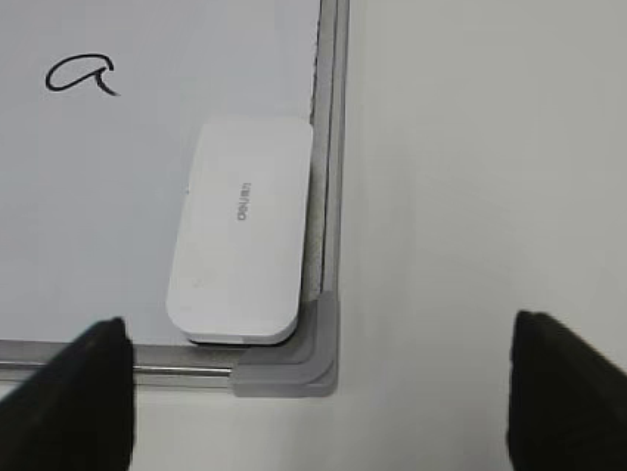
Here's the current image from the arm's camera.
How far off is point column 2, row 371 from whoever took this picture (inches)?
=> 14.4 inches
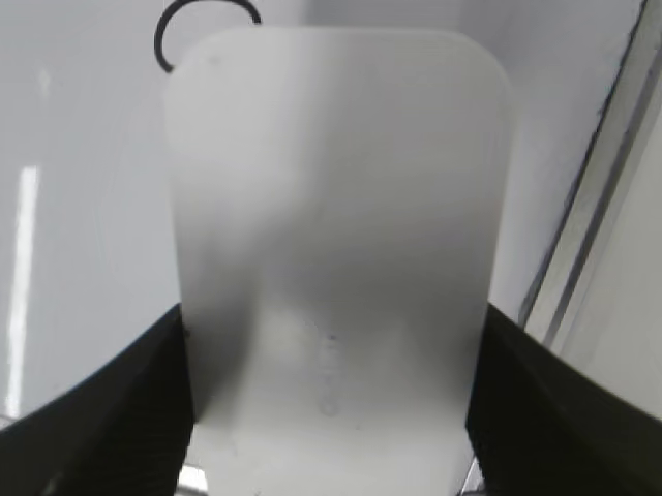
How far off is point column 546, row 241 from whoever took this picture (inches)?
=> 8.4 inches
